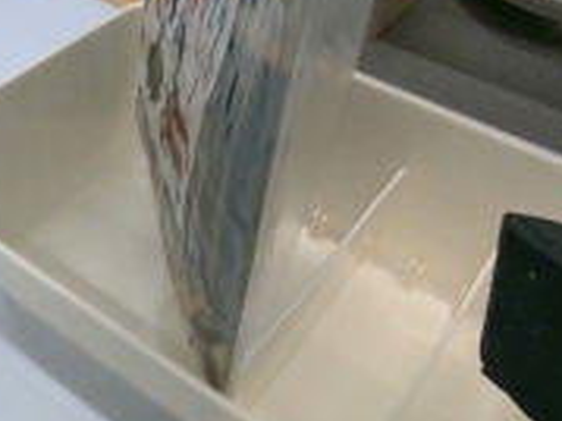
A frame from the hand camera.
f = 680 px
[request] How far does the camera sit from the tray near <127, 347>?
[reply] 0.240 m
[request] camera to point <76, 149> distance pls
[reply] 0.321 m
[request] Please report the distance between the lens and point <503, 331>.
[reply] 0.100 m
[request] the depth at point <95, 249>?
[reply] 0.322 m
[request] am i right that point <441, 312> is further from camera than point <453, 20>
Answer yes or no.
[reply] no
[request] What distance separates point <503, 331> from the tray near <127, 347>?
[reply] 0.167 m
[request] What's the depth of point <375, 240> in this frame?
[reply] 0.335 m
